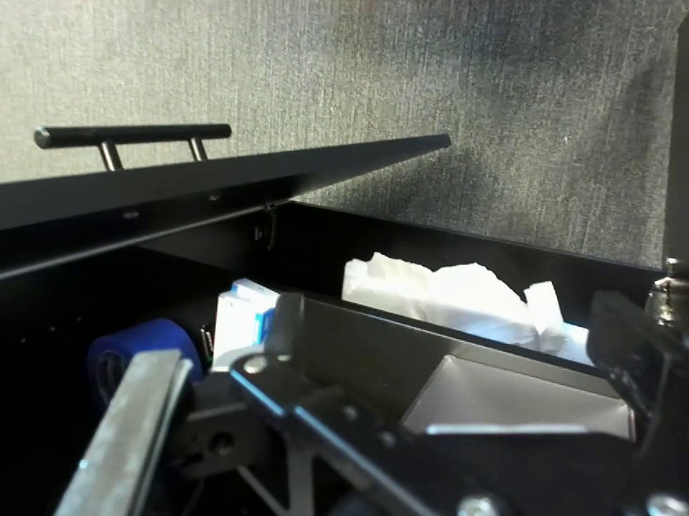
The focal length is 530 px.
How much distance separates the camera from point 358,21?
0.958 m

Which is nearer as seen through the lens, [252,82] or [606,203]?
[606,203]

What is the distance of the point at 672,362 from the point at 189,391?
0.357 ft

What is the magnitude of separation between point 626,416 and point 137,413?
383 mm

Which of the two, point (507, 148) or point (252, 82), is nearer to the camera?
point (507, 148)

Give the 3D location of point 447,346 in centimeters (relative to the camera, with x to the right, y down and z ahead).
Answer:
(9.3, 8.0, 47.5)

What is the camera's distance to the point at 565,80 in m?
0.828

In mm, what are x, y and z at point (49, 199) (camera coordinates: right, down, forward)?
(-133, -27, 242)

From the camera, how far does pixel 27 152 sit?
1472 millimetres

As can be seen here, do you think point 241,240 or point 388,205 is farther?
point 388,205

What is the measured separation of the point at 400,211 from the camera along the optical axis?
1.006m

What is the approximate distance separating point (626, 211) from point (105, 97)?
116.9 centimetres

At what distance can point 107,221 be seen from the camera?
1.069 ft

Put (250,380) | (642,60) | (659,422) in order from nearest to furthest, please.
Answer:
(659,422), (250,380), (642,60)

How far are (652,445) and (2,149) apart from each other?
5.888 feet

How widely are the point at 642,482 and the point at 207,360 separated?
22.71 inches

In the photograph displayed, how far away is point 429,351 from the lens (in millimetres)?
483

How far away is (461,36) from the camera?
0.884 meters

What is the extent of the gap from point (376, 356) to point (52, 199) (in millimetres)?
335

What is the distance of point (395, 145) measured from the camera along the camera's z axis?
0.619 m

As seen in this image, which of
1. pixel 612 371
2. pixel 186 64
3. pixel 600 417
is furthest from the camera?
pixel 186 64

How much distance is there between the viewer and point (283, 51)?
1042 millimetres

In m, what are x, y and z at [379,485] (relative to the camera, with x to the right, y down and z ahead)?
(0.005, 0.034, 0.078)
